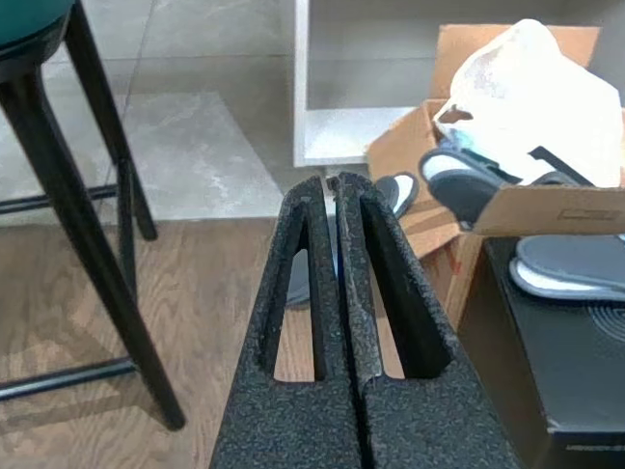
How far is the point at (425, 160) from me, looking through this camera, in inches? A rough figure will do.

29

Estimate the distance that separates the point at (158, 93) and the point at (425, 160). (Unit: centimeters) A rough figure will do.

82

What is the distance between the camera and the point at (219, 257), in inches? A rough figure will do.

40

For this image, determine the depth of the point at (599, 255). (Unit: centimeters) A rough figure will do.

65

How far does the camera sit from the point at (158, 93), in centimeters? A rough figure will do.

136

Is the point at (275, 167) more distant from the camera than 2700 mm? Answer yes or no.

no

